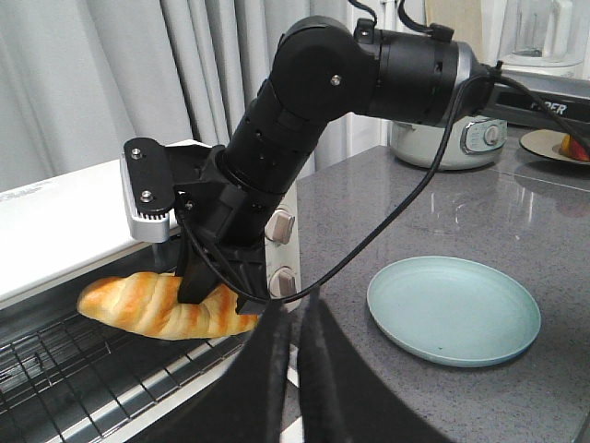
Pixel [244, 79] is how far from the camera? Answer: 0.842 m
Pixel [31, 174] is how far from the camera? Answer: 0.644 m
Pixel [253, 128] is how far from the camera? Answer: 0.297 m
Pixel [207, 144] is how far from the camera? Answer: 0.804 m
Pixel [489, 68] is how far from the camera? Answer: 0.285 m
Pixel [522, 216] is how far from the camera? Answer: 0.768 m
